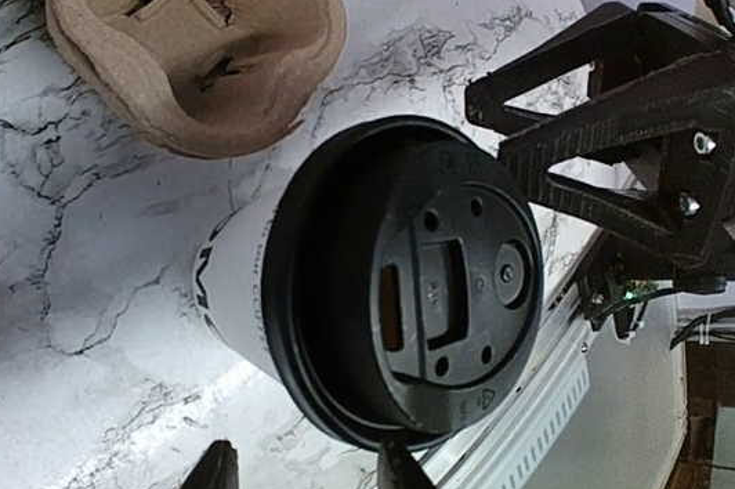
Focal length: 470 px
- How far must the arm move sideways so the gripper is aligned with the cup at (x=375, y=283)?
- 1.3 centimeters to the right
- Forward gap along the gripper's axis between gripper tips and the cup at (x=375, y=283)?
- 1.1 centimeters
- To point my fingers straight at the cup at (x=375, y=283), up or down in my image?
1) up
2) down
- 1
